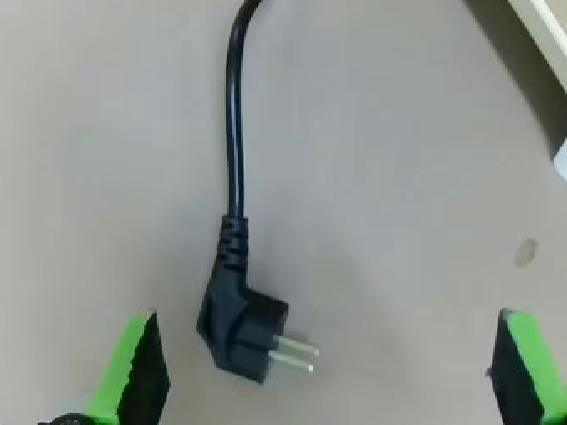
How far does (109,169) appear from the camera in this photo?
26.8 cm

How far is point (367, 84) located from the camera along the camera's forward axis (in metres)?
0.29

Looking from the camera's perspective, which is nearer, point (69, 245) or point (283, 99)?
point (69, 245)

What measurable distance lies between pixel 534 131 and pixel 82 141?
22.8 centimetres

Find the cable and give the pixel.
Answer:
[234, 79]

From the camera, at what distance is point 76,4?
0.895ft

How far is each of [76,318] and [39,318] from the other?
1.7 cm

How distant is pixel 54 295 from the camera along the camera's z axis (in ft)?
0.85

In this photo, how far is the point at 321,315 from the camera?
27.5 centimetres

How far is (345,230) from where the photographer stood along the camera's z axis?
281mm

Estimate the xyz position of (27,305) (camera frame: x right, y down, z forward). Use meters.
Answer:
(-0.116, 0.043, 0.256)

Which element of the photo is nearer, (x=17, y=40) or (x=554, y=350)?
(x=17, y=40)

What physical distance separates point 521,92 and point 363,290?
135mm

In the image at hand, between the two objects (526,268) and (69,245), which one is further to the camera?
(526,268)

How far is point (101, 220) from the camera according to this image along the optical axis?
26.5 cm

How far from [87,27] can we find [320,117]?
0.397ft

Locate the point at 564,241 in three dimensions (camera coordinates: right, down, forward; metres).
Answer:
(0.148, 0.018, 0.297)

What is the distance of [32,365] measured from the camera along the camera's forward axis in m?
0.25
